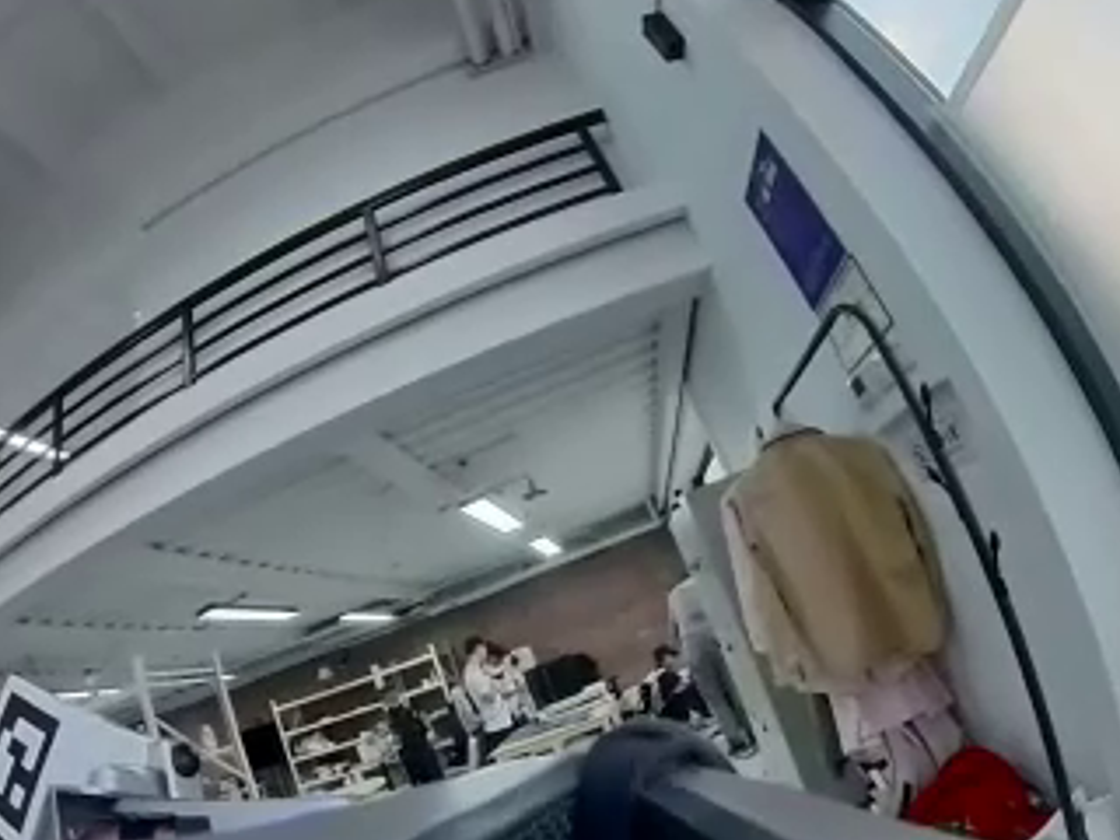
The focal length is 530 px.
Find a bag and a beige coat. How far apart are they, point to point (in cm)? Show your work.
Bag: pixel (974, 796), depth ≈ 113.0 cm
Beige coat: pixel (834, 565), depth ≈ 145.2 cm
Difference in the image plane ≈ 66.6 cm
Depth difference = 145.2 − 113.0 = 32.2 cm
Distance = √(difference in the image plane² + depth difference²) = √(66.6² + 32.2²) = 74.0 cm
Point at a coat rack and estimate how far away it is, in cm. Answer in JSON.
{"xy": [1023, 652], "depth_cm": 81.3}
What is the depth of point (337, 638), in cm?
607.6
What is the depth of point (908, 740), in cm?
145.1
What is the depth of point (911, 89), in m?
1.092
